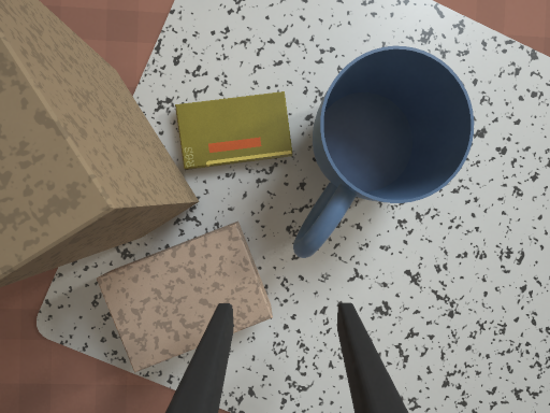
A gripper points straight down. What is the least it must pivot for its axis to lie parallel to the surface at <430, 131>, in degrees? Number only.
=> 7
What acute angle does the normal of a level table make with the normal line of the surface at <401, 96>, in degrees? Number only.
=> 81
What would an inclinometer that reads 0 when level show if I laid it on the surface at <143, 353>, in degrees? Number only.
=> 0
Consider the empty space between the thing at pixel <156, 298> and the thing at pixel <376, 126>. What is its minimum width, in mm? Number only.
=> 24
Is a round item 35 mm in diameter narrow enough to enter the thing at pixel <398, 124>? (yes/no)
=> Yes.
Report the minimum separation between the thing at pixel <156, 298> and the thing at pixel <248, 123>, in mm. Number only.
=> 34
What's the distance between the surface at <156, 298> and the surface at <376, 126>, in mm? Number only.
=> 158
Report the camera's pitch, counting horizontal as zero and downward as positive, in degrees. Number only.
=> 87
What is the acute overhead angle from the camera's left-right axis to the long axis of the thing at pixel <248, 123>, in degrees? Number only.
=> 8
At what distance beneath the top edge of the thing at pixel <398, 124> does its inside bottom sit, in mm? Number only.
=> 53
